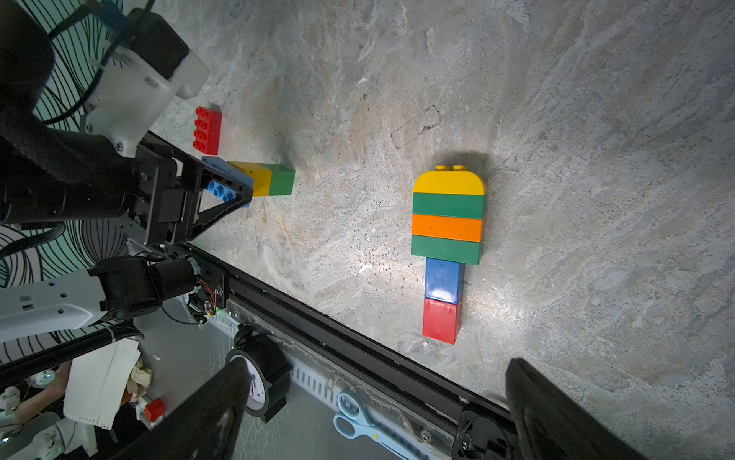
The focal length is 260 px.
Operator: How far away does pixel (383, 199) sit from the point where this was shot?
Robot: 29.9 centimetres.
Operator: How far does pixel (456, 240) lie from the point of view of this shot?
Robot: 23.5 centimetres, roughly.
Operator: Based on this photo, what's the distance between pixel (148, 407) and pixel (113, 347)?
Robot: Approximately 17.1 centimetres.
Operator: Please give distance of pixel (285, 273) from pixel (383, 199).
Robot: They're about 19.7 centimetres apart.
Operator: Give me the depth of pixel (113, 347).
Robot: Approximately 67.2 centimetres.
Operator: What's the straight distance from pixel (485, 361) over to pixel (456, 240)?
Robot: Around 12.9 centimetres, point to point.
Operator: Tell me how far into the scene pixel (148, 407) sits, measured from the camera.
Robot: Looks like 65.0 centimetres.
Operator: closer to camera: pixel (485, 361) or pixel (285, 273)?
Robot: Looks like pixel (485, 361).
